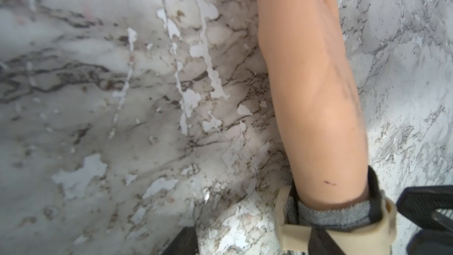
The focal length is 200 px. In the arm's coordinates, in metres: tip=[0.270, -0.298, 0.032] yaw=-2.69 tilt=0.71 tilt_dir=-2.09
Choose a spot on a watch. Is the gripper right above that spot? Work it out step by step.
Watch: at (356, 239)
Going straight down, the gripper lands at: (230, 216)
Offset right in the picture ≈ 0.039 m
Offset up in the picture ≈ 0.000 m
Picture right, in the arm's axes = (cos(yaw), sin(yaw)) = (cos(-2.69), sin(-2.69)) = (-0.900, -0.436)
Picture up, in the arm's axes = (-sin(yaw), cos(yaw)) = (0.436, -0.900)
Move = offset right * picture right + offset up * picture up = 0.039 * (-0.900, -0.436) + 0.000 * (0.436, -0.900) = (-0.035, -0.017) m
New position = tip + move = (0.270, -0.298) + (-0.035, -0.017) = (0.235, -0.315) m
Length of the move = sqrt((-0.035)^2 + (-0.017)^2) = 0.039 m
Lined up (within 0.02 m)? 0.039 >= 0.02, so no
